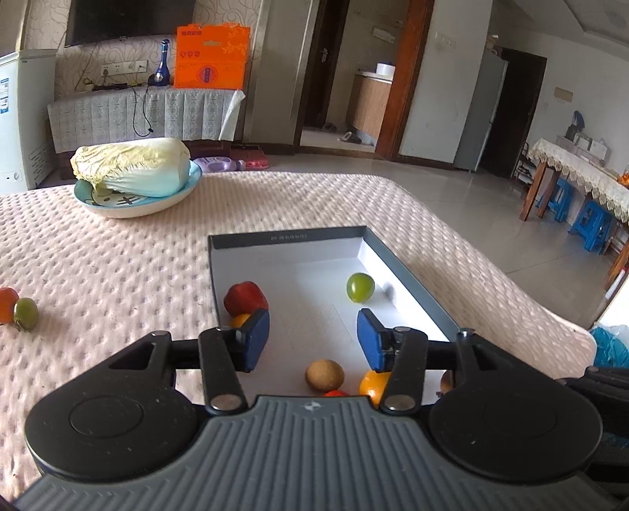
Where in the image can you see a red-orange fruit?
(7, 300)

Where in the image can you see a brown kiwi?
(324, 374)

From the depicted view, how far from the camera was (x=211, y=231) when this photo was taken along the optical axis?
1.111 ft

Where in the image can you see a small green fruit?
(26, 313)

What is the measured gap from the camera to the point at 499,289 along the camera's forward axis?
33.6 cm

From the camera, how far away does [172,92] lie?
51.03 inches

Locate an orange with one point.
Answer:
(241,320)

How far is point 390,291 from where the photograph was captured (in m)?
0.28

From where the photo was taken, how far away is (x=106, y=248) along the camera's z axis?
27.4cm

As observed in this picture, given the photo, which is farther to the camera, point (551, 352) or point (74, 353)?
point (551, 352)

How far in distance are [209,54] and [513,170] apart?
12.903ft

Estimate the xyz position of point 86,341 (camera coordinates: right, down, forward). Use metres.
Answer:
(-0.185, 0.077, 0.176)

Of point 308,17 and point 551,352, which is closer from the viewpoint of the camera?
point 551,352

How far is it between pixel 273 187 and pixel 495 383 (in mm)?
445

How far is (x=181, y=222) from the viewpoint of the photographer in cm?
34.3

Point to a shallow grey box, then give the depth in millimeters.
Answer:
(409,275), 259 millimeters

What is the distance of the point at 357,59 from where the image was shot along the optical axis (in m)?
2.99

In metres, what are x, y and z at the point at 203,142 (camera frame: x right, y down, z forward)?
(-0.641, -0.604, 1.545)

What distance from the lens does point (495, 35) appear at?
2.08 m

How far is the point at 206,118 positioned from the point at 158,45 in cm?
72.2

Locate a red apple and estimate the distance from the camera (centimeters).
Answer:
(246,299), 21.8 centimeters

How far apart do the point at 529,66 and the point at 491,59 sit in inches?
50.66

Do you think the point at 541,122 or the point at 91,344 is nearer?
the point at 91,344
